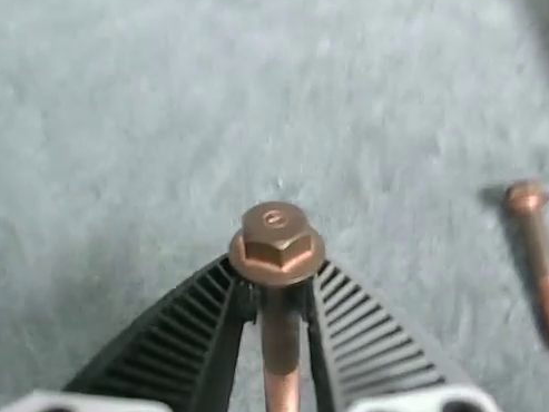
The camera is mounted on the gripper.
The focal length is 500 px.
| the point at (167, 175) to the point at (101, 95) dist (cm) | 7.6 |
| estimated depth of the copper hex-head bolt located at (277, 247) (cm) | 11.1 |
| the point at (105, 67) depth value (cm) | 31.9 |
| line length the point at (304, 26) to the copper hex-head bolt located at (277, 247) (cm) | 25.5 |
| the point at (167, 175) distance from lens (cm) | 27.6 |
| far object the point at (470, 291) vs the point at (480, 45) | point at (480, 45) |
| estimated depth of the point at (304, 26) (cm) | 33.0 |
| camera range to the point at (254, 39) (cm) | 32.6 |
